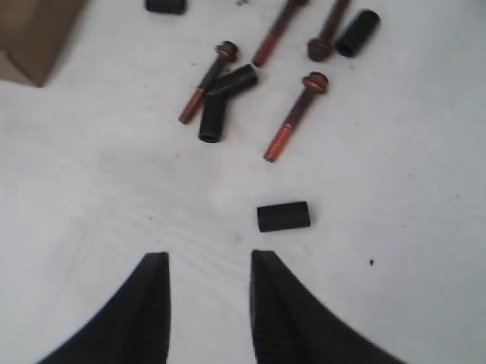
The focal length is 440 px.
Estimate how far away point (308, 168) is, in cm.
31.5
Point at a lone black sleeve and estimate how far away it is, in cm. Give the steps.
Location: (282, 217)
Edges: (258, 220), (308, 213)
Size in the image = √((308 − 258)² + (220 − 213)²) = 50 px
True size ≈ 3.4 cm
Distance = focal length × true size ÷ size in the image = 440 × 3.4 ÷ 50 = 29.9 cm
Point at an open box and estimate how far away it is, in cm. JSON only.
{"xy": [7, 32], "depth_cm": 42.5}
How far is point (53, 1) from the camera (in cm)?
38.1
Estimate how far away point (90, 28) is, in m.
0.41
